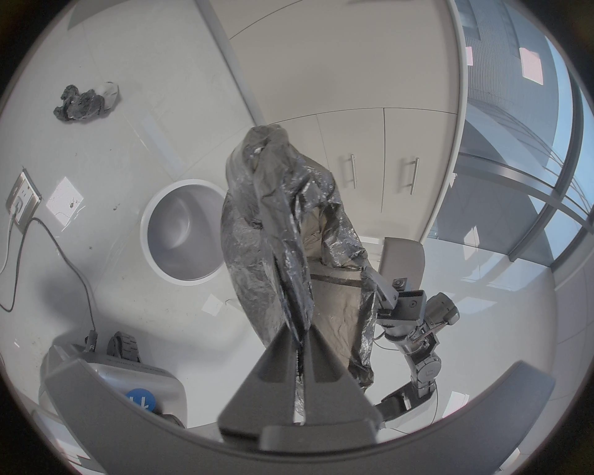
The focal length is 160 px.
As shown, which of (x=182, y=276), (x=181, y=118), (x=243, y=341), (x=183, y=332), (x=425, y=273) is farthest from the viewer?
(x=425, y=273)

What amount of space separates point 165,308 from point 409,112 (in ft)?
3.314

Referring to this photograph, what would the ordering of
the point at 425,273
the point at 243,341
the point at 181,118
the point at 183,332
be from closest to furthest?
the point at 181,118 → the point at 183,332 → the point at 243,341 → the point at 425,273

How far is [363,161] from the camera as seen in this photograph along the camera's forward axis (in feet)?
1.729

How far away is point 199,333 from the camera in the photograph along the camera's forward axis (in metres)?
0.585

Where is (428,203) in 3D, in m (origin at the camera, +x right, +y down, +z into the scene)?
(0.515, -0.138, 0.513)

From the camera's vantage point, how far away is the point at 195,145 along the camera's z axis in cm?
44.4

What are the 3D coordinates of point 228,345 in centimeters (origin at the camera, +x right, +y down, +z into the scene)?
(-38.5, 60.3, 75.4)

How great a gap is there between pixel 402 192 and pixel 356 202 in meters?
0.214

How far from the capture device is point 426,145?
1.202 ft

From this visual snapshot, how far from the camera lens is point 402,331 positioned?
187 mm

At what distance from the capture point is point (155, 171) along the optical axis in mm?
361

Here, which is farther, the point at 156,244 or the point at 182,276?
the point at 156,244

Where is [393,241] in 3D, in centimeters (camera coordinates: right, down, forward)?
(40.2, 1.3, 60.5)

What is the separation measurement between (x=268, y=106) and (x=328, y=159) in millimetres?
311

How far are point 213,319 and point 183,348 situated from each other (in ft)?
0.639

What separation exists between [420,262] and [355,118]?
60.2 cm

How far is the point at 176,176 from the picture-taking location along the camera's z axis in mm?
421

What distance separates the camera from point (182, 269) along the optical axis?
0.353 m

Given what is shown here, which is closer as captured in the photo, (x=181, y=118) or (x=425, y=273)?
(x=181, y=118)

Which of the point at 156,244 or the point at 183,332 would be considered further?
the point at 183,332

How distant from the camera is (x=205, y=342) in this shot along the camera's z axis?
621mm

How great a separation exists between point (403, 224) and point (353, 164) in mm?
379
